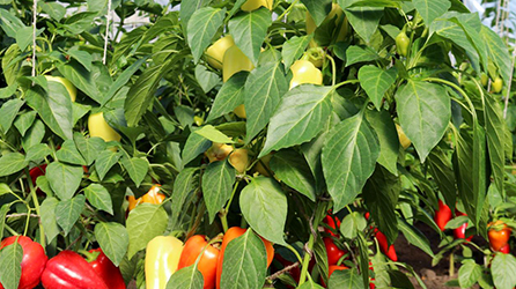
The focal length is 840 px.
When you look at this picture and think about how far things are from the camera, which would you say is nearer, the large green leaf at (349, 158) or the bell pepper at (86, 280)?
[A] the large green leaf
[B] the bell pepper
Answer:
A
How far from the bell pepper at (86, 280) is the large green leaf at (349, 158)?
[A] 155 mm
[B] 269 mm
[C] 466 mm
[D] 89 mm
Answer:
C
